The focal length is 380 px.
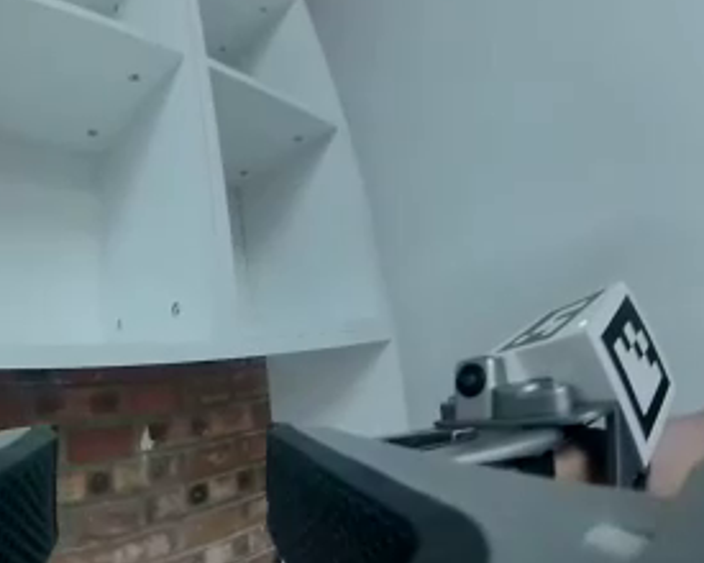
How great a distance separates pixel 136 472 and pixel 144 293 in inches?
12.37

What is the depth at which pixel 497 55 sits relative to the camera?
0.83m

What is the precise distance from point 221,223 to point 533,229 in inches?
26.53

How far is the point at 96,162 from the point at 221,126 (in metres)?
0.20

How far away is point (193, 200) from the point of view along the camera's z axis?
1.120 feet

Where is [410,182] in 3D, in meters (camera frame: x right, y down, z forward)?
(0.143, -0.224, 0.932)

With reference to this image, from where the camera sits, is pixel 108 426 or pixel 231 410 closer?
pixel 108 426

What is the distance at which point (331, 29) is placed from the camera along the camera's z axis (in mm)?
1039

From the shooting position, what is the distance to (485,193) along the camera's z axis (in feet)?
2.80

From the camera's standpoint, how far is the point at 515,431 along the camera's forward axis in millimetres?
185

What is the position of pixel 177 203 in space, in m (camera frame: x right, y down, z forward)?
(-0.169, -0.079, 0.354)

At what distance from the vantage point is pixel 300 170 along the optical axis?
0.63 metres

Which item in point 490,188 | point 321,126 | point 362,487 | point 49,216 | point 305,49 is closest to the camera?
point 362,487

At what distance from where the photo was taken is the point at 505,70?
825mm

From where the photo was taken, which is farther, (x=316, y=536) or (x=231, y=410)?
(x=231, y=410)

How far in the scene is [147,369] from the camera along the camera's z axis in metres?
0.53

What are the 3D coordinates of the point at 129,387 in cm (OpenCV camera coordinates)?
(-31.6, 17.0, 50.2)

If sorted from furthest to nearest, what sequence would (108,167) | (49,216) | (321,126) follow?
(321,126)
(108,167)
(49,216)

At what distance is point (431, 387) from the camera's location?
887 mm

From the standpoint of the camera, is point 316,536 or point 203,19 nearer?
point 316,536

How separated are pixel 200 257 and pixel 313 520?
0.907 ft

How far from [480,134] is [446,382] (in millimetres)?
526

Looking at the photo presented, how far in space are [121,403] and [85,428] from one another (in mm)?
67
